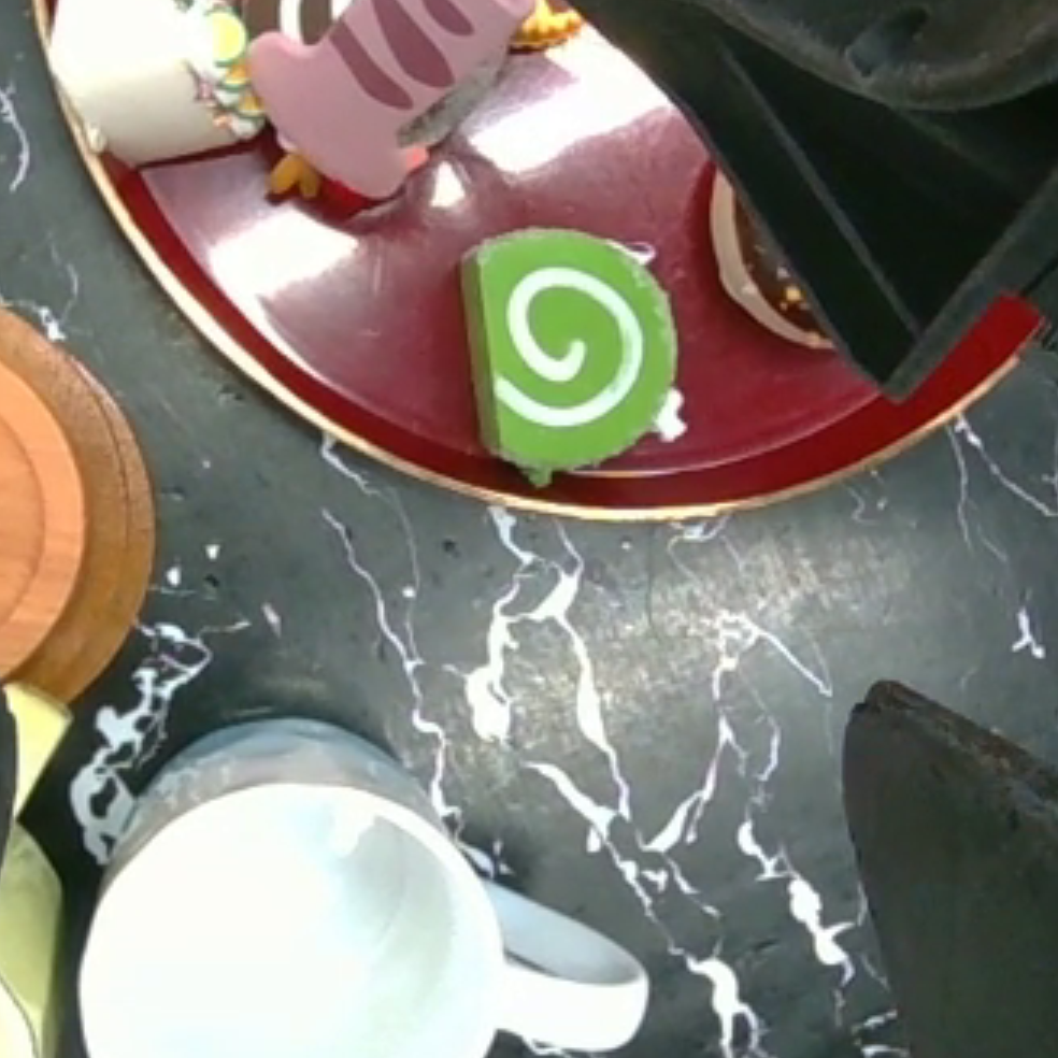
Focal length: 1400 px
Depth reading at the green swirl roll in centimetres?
33.7
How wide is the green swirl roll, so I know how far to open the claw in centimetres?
4.8
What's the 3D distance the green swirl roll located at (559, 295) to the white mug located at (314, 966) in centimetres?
16.5
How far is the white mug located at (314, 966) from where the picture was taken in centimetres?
30.2
